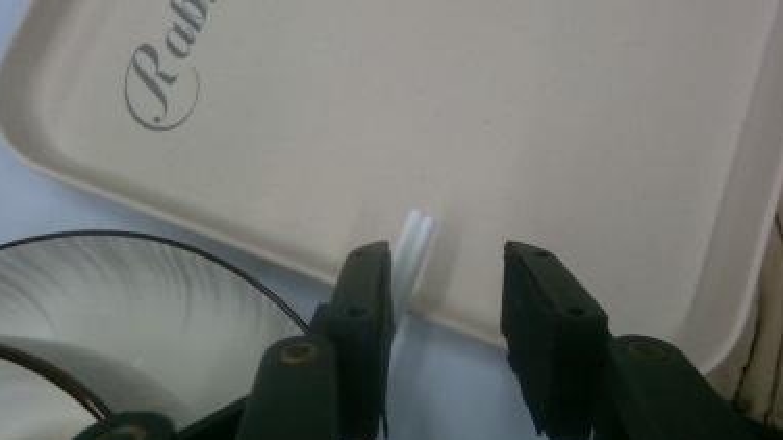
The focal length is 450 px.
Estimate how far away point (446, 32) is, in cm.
17.0
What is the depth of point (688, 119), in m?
0.161
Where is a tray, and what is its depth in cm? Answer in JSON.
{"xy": [577, 124], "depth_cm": 16.2}
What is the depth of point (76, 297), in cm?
14.5
